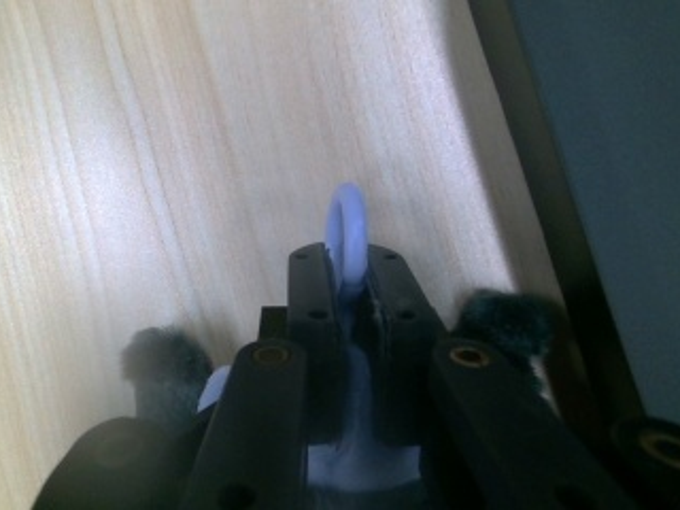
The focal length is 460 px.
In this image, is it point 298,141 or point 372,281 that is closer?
point 372,281

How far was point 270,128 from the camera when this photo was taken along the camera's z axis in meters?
0.117

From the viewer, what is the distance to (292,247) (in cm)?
11.6

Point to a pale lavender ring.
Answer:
(345, 217)

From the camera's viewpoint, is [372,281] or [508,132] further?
[508,132]

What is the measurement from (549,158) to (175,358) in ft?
0.332

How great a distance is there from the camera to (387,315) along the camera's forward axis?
0.247 ft

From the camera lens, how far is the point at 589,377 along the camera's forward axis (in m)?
0.106

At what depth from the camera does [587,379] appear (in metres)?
0.107

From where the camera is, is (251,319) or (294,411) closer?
(294,411)

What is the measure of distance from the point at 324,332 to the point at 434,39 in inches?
3.08

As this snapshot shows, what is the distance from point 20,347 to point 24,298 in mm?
14

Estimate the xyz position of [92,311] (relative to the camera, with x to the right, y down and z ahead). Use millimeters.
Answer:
(-69, 16, 124)

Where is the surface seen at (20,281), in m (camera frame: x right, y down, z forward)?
(-0.093, 0.008, 0.127)

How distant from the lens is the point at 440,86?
0.111 m

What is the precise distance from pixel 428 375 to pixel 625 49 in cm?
8.4

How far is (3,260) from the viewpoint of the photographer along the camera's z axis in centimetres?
12.7

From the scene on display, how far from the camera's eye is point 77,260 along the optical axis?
0.124 metres
